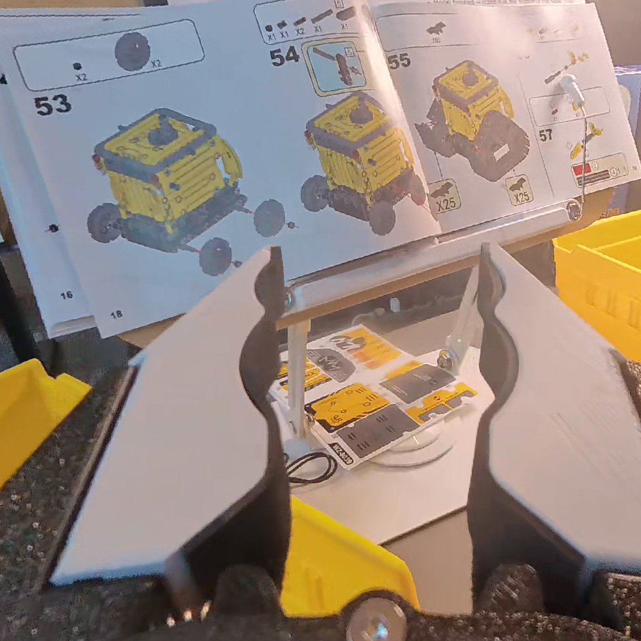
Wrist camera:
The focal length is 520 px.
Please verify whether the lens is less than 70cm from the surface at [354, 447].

Yes.

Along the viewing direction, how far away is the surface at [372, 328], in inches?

Around 21.5in.

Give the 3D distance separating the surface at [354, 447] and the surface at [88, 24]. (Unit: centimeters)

Around 28.1cm.

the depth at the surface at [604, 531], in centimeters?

Around 6.2cm.

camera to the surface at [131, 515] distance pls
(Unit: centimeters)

Around 7.2cm.

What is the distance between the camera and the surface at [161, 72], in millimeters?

Around 229mm.

